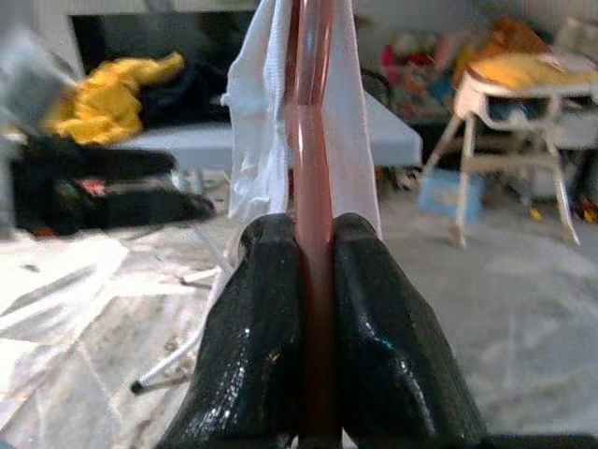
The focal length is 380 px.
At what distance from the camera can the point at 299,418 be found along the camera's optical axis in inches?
2.45

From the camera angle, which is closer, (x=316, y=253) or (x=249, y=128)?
(x=316, y=253)

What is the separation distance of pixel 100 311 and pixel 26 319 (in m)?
0.247

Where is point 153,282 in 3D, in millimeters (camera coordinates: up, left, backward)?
(-229, 553, -1442)

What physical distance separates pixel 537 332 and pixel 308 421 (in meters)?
1.326

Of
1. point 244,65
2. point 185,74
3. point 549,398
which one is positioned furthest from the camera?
point 549,398

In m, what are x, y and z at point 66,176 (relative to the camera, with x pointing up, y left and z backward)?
(0.028, 0.140, -0.228)

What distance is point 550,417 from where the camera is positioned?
901mm

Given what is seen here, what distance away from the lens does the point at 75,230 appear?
0.232 metres

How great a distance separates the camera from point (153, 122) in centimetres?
72.4

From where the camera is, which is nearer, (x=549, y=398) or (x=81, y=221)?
(x=81, y=221)

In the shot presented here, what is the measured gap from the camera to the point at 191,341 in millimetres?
1047

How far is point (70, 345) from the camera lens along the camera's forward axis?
118.6cm

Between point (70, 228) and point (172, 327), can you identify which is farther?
point (172, 327)

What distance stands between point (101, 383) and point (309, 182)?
1209 millimetres

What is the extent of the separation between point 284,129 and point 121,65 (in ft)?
2.319

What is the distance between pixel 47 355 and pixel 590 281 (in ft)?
5.973

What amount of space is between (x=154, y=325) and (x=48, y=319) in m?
0.389

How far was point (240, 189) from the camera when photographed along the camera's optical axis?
21.1 centimetres

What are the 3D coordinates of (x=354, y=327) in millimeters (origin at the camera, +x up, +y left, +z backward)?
(-17, -9, -61)

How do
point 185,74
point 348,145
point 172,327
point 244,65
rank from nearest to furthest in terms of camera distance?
point 348,145
point 244,65
point 185,74
point 172,327

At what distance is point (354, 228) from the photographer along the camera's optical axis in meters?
0.082

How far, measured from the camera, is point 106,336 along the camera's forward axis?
1.210m
